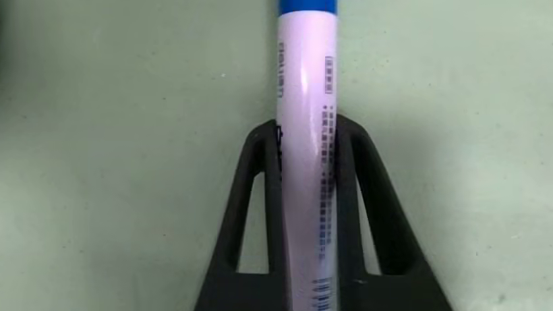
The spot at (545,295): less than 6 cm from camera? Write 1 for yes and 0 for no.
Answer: 0
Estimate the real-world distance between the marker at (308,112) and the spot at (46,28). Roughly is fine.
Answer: ~8 cm
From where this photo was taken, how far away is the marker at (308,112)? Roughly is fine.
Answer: ~12 cm
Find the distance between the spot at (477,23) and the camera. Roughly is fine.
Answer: ~11 cm
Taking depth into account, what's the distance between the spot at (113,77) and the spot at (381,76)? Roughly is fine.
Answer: ~7 cm
